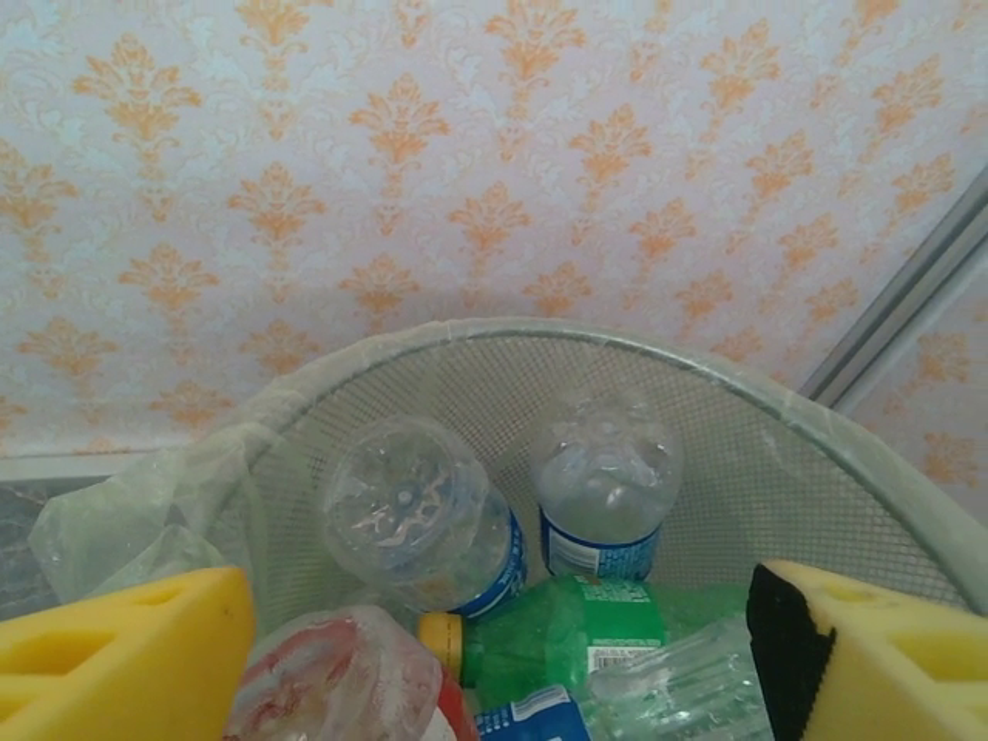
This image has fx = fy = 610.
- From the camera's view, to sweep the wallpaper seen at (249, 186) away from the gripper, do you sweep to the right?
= no
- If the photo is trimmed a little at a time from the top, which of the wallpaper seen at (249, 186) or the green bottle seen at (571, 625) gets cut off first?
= the wallpaper
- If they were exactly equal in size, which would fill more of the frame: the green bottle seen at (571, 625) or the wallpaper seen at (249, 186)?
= the green bottle
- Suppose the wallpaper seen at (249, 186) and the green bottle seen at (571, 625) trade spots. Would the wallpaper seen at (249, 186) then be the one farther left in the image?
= no
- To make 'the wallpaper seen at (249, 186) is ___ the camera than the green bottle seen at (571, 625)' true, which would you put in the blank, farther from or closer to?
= farther from
